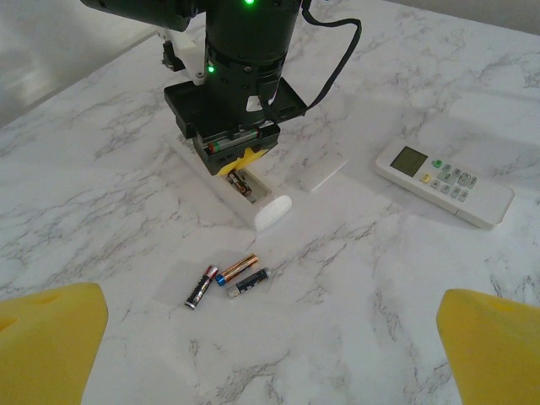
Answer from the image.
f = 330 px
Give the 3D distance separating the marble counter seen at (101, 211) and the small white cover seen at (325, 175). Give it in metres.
0.250 metres
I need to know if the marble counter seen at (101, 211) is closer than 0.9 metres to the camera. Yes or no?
yes
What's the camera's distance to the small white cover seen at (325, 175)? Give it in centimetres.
36.5 centimetres
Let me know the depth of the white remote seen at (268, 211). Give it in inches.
12.8 inches
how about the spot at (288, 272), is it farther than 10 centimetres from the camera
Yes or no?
yes
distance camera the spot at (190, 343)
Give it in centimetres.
27.4 centimetres
